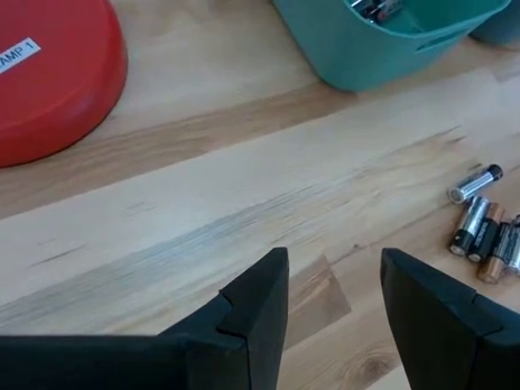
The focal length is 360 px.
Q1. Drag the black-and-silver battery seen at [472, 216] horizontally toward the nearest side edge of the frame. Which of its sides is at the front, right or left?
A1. right

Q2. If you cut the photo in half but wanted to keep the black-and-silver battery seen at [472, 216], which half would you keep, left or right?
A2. right

